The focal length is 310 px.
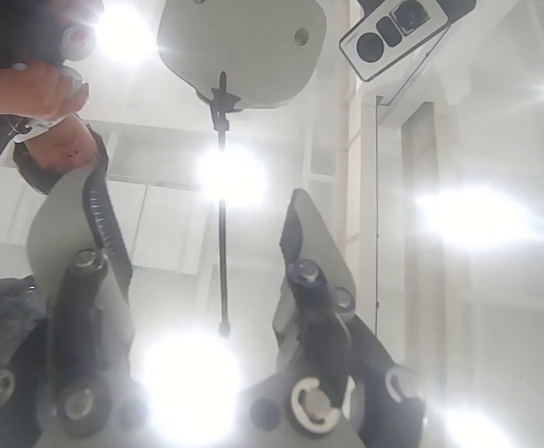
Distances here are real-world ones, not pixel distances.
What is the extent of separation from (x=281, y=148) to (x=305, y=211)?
5.489m

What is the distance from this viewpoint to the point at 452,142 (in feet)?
16.052

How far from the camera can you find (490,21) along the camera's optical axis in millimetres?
4003

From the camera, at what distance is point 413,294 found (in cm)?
489.3

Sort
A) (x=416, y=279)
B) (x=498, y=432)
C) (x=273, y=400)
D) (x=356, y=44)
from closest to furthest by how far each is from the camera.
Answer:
(x=273, y=400)
(x=356, y=44)
(x=498, y=432)
(x=416, y=279)

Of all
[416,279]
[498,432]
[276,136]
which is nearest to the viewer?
[498,432]

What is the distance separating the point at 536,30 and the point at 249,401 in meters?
5.650

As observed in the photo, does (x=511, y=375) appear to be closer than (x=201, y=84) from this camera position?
No

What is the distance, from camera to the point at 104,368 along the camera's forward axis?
0.210 ft

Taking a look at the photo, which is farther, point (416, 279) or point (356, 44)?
point (416, 279)

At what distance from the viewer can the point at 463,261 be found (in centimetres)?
442.3

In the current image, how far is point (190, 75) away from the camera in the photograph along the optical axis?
10.3 centimetres

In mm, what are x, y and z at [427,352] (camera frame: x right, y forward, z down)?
(1960, 4501, 1629)

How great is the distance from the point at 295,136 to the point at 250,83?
18.567ft

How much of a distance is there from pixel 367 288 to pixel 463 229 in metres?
1.441

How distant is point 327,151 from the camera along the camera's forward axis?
18.315ft

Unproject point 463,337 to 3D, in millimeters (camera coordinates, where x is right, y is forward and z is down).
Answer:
(2230, 4188, 1333)

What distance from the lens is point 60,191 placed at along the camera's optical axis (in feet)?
0.292

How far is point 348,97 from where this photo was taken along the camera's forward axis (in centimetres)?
585.9

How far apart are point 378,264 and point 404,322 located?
2.799ft

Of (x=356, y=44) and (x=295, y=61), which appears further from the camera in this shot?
(x=356, y=44)

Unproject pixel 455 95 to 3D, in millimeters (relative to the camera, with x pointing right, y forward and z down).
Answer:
(2608, 4819, -1838)

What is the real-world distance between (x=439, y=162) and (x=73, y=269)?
18.281 ft
